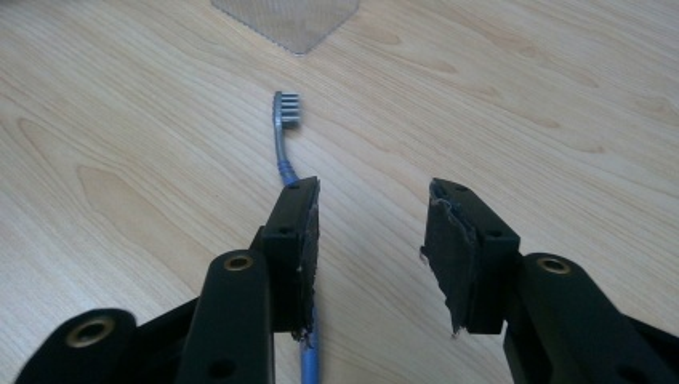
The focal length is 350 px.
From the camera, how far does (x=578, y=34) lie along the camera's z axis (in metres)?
0.296

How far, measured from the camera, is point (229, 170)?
21.8 cm

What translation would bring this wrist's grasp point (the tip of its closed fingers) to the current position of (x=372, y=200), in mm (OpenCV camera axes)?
(12, -1, 103)

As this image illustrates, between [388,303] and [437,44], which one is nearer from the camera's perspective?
[388,303]

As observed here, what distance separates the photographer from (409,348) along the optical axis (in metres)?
0.180

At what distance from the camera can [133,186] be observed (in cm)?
21.0

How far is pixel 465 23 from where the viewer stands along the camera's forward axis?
11.54 inches

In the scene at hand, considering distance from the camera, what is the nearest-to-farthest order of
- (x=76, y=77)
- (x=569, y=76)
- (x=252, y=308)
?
(x=252, y=308) < (x=76, y=77) < (x=569, y=76)

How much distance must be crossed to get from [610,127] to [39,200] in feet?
1.252

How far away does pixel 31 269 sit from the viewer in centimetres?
18.5

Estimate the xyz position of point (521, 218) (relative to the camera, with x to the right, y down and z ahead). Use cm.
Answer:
(11.4, 1.7, 21.6)

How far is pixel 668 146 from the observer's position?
0.248 metres

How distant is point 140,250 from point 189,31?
175mm

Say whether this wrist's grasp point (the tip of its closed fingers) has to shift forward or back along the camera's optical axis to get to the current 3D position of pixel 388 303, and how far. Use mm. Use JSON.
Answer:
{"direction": "forward", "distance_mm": 77}

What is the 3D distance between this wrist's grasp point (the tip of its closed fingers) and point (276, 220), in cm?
3.7

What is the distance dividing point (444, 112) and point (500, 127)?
0.134ft

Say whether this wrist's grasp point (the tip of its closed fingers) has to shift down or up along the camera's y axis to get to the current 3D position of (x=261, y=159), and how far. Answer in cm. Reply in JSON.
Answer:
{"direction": "up", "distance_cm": 2.7}

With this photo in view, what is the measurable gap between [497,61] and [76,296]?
0.321 meters

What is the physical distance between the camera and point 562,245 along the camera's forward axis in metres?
0.210

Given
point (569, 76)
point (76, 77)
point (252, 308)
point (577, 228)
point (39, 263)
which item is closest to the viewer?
point (252, 308)

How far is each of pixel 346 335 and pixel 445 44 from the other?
0.765 feet

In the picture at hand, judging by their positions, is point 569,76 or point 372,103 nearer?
point 372,103

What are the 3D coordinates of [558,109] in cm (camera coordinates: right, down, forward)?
(16.3, -6.1, 25.7)

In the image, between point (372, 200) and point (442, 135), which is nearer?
point (372, 200)

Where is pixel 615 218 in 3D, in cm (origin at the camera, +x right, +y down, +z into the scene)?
(17.7, 1.7, 22.0)

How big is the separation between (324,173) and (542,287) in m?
0.167

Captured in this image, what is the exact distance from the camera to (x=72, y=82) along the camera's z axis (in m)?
0.241
